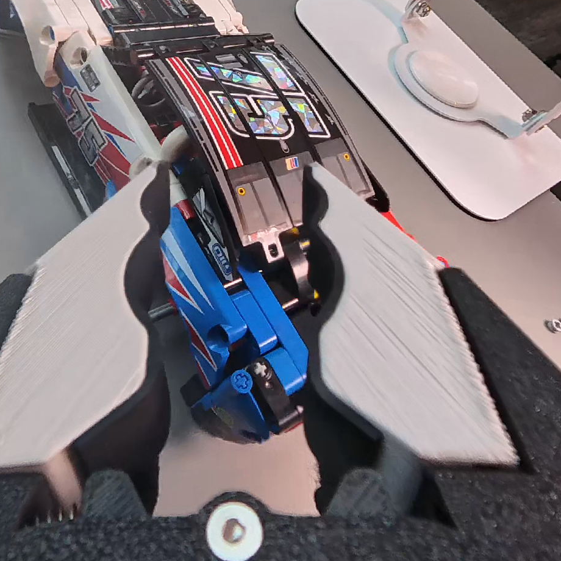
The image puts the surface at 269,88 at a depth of 19.5 cm.
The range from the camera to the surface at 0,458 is 6.3 cm.
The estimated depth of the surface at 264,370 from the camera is 16.5 cm.
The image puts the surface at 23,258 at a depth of 19.4 cm.
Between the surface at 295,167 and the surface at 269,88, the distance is 3.8 cm.
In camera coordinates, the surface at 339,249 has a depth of 10.1 cm.
